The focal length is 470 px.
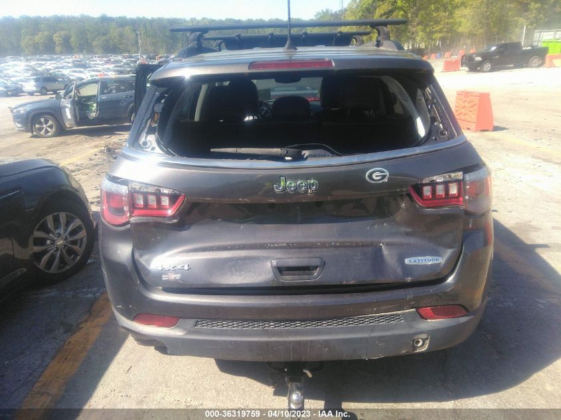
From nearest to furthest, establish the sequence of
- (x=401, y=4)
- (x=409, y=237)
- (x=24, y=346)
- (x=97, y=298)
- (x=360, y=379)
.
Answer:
1. (x=409, y=237)
2. (x=360, y=379)
3. (x=24, y=346)
4. (x=97, y=298)
5. (x=401, y=4)

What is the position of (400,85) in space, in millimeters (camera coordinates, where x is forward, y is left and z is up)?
(3277, -841, 874)

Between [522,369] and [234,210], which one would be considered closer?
[234,210]

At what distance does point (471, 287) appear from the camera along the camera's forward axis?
2.24 m

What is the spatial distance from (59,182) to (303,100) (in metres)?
2.32

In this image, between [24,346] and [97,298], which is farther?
[97,298]

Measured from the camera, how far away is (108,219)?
93.1 inches

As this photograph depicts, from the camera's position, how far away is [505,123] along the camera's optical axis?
1286cm

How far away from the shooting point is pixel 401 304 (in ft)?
7.09

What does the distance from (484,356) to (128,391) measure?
222cm

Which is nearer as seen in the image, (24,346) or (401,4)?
(24,346)

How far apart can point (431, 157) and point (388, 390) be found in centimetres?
139

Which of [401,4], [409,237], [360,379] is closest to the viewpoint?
[409,237]

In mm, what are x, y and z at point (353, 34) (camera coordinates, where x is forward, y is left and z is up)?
(4562, -716, 1724)

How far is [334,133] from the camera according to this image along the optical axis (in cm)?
299

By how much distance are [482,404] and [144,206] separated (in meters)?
2.10

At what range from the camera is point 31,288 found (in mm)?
4180

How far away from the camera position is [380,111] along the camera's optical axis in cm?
354

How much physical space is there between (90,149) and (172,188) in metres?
11.1

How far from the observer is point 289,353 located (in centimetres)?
216

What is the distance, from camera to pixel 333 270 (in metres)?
2.14

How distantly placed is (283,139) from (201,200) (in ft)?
3.30

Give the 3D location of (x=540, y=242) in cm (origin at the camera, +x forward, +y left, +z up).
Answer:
(484, -270, -34)
